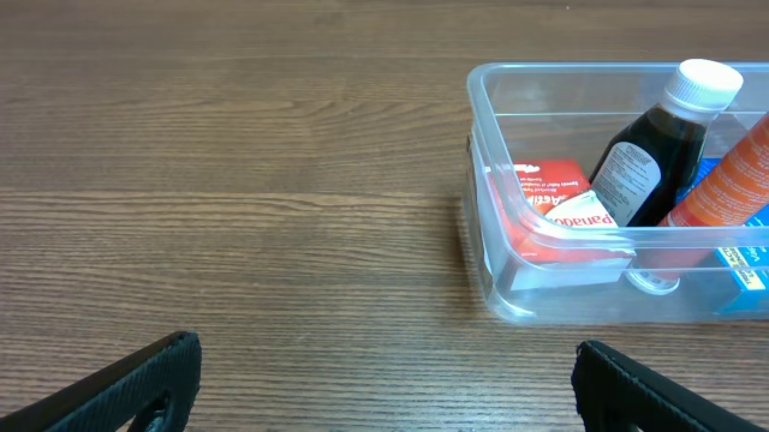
Input: Lateral shift needed to align the end effector with the orange bottle at 733,180 in inches?
Output: Right 6.6 inches
Input: Shift the hand to face the dark bottle at 650,151: how much over and up or down in inches?
Output: Right 6.1 inches; up 0.3 inches
Input: Is the target, the red box at 555,207, left or right of where the fingers are?
Output: Right
Input: How far must the end effector move forward until its tips are level with the orange bottle at 733,180 in inches?
Output: 4.2 inches
